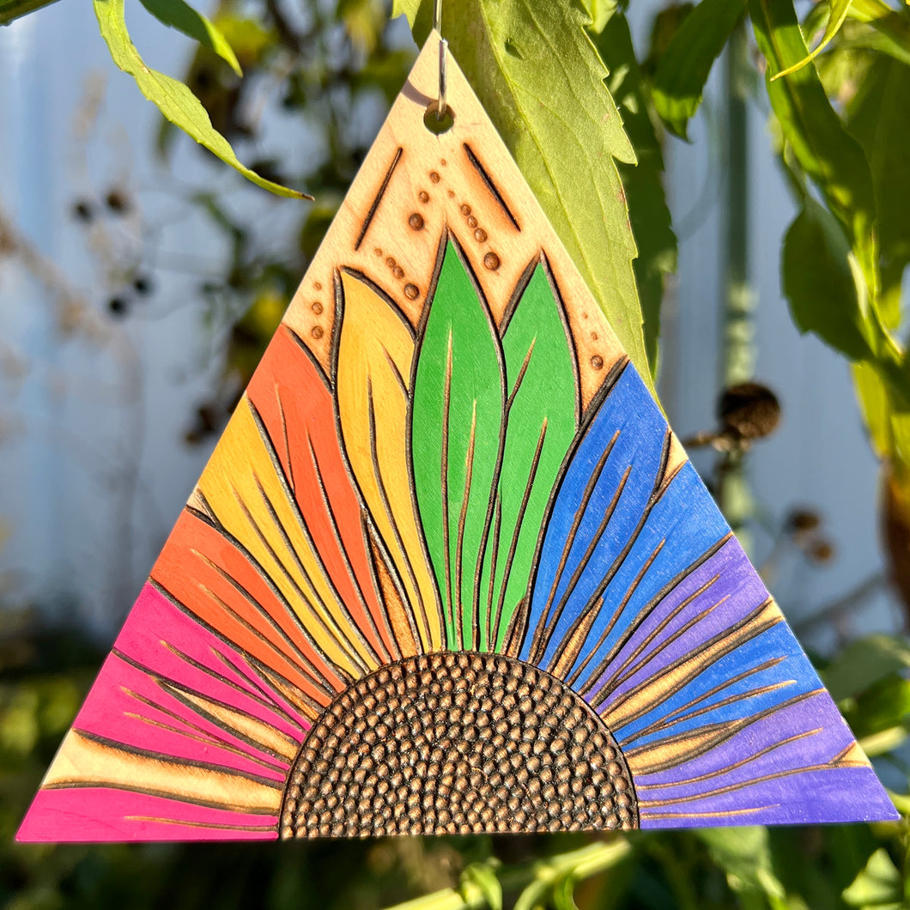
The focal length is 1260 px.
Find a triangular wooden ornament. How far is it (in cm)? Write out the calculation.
Position in the image: (451, 567)
Opposite edges: (426, 45), (470, 829)
Size in the image = √((470 − 426)² + (829 − 45)²) = 785 px
Real size ≈ 9.0 cm
Depth = focal length × real size / size in the image = 1260 × 9.0 / 785 = 14.4 cm
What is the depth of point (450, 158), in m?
0.14
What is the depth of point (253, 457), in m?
0.14
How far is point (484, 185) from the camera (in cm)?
14.1
